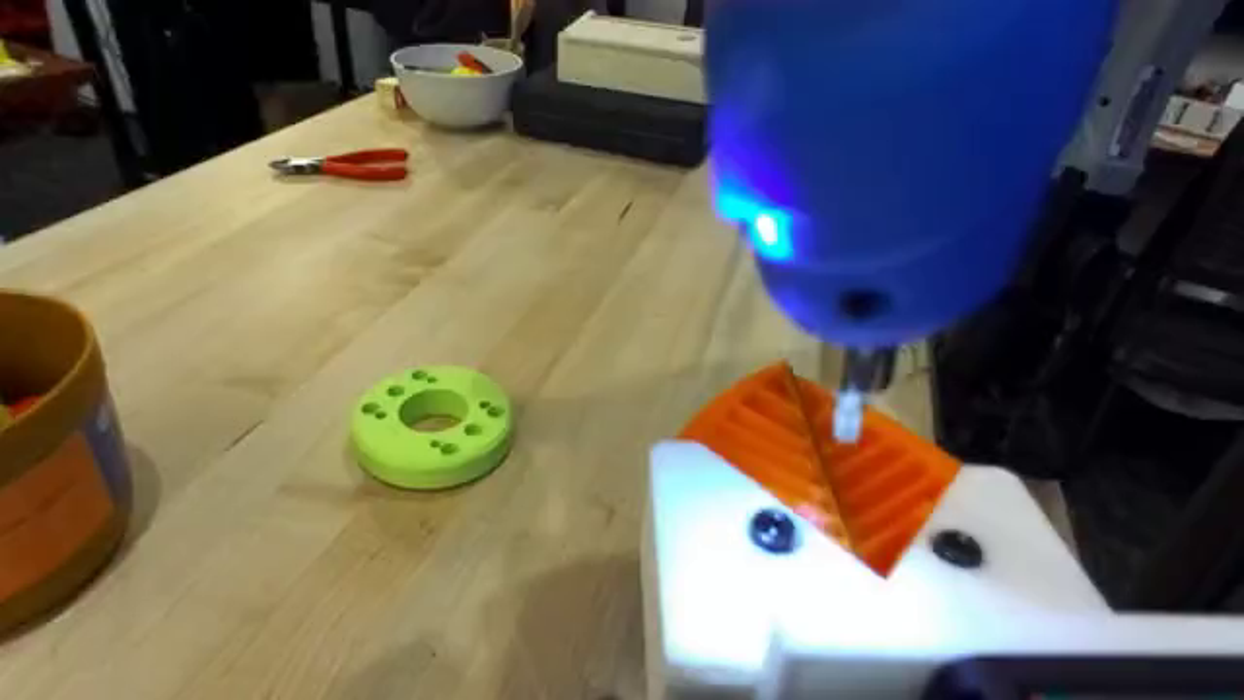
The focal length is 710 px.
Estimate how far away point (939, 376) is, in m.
0.48
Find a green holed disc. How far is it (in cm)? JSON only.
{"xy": [432, 424], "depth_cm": 41.1}
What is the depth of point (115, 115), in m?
2.24
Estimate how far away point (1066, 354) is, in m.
0.43
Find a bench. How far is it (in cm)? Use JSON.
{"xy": [389, 253], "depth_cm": 58.6}
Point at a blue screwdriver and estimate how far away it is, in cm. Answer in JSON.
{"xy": [904, 166], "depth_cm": 7.2}
